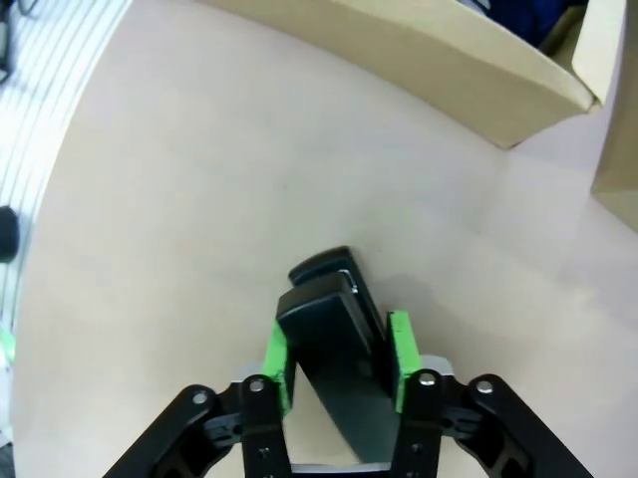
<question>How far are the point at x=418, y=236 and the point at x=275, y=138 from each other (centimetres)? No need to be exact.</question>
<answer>About 9 centimetres apart.</answer>
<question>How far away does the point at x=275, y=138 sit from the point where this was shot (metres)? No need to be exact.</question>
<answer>The depth is 0.18 metres.</answer>
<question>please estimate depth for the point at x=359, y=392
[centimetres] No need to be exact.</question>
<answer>13 centimetres from the camera.</answer>
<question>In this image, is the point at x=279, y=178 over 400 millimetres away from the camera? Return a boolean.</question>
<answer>False</answer>
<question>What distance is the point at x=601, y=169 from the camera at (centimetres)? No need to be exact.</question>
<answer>Approximately 16 centimetres.</answer>
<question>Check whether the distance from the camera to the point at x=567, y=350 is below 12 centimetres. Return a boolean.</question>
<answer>False</answer>
